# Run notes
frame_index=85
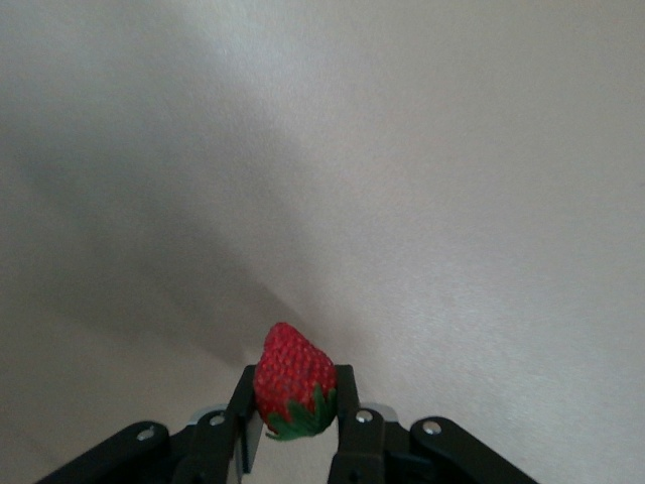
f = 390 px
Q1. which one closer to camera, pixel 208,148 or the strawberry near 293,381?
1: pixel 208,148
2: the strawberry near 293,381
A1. 2

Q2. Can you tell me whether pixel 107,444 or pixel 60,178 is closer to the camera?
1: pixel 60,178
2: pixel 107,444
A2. 2

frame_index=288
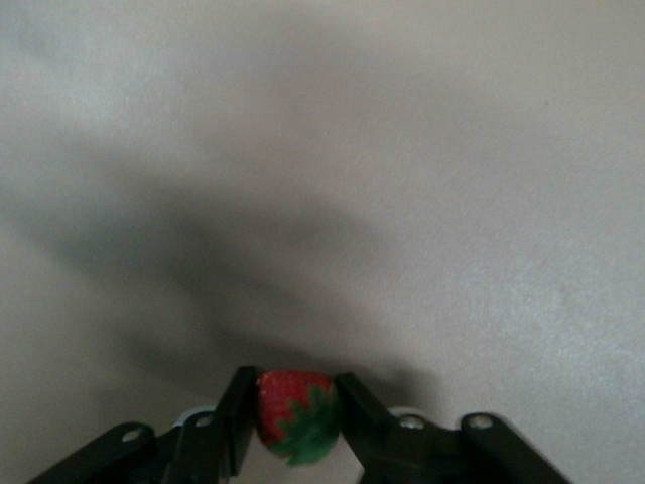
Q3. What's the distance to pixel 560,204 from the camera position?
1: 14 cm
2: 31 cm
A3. 1

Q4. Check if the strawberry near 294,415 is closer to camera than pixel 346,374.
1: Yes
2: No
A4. 1

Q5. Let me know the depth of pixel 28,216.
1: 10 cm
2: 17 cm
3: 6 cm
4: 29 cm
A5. 2

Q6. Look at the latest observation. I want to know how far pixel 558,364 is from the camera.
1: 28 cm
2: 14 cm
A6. 2

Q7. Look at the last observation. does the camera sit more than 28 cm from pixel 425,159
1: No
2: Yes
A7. 1

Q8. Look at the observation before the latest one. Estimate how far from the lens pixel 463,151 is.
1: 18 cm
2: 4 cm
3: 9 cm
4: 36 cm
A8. 1

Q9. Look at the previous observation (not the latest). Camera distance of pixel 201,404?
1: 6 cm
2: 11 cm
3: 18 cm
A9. 3

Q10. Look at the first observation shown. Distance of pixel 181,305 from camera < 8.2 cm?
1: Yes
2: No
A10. 2

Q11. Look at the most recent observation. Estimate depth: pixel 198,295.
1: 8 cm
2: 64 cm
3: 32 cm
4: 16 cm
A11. 4

